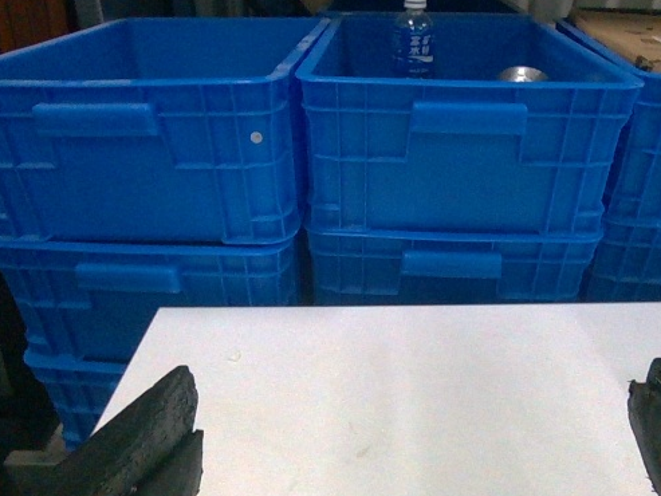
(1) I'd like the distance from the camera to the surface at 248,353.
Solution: Roughly 48.9 centimeters.
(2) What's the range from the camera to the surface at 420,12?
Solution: Roughly 75.3 centimeters.
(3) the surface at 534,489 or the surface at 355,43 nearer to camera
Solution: The surface at 534,489.
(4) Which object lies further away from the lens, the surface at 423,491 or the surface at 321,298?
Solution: The surface at 321,298.
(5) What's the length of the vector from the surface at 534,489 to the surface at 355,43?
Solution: Roughly 69.8 centimeters.
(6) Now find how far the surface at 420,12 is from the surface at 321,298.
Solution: Roughly 43.2 centimeters.
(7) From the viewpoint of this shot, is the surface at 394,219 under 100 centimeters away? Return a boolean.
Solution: True
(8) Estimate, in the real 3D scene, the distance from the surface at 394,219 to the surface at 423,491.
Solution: Roughly 27.7 centimeters.
